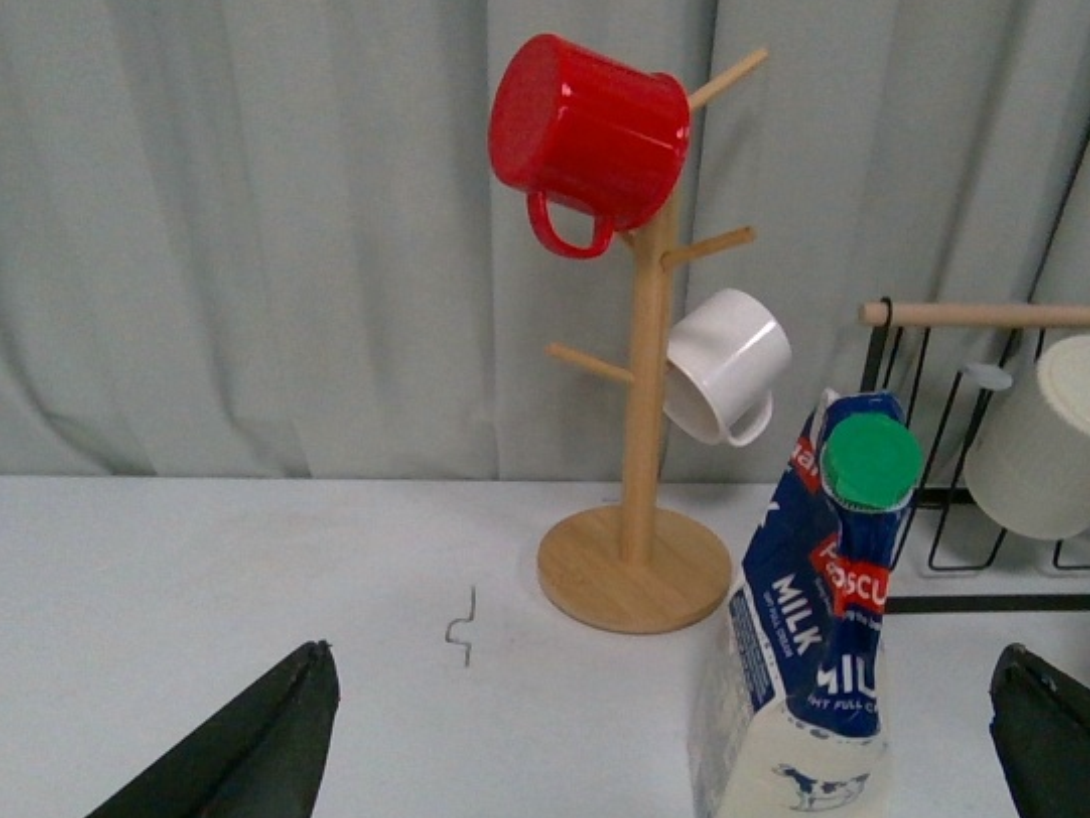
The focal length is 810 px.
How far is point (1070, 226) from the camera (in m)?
0.496
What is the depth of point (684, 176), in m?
0.477
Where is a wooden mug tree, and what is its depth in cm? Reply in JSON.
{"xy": [631, 569], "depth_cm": 51.3}
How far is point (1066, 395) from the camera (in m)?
0.411
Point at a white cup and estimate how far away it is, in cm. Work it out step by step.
Location: (726, 353)
Opposite edges: (699, 438), (747, 295)
Size in the image = sqrt((747 - 699)^2 + (438 - 295)^2) = 151 px
Physical size: about 9.1 cm
Distance from the camera = focal length * physical size / size in the image = 810 * 9.1 / 151 = 48.8 cm
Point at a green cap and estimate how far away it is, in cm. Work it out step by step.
Location: (873, 454)
Opposite edges: (828, 440), (914, 483)
Size in the image = sqrt((914 - 828)^2 + (483 - 440)^2) = 96 px
Physical size: about 3.0 cm
Distance from the camera = focal length * physical size / size in the image = 810 * 3.0 / 96 = 25.3 cm
